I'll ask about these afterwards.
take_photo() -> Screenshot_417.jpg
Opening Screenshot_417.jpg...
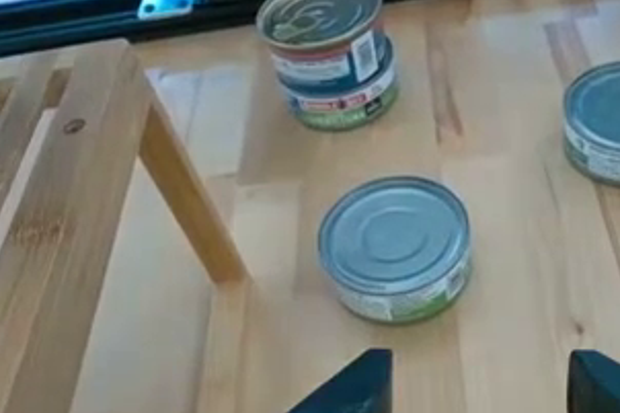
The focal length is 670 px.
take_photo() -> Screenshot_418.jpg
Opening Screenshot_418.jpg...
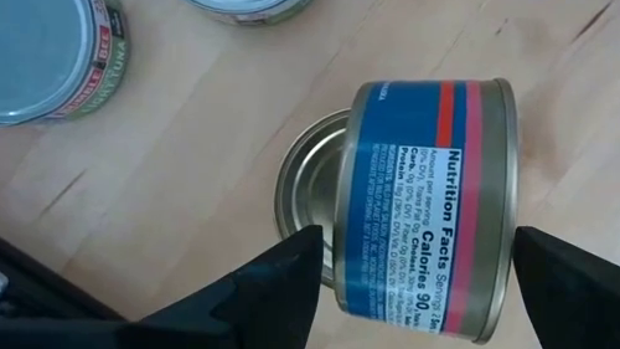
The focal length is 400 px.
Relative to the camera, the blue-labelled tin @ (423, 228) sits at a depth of 0.097 meters.
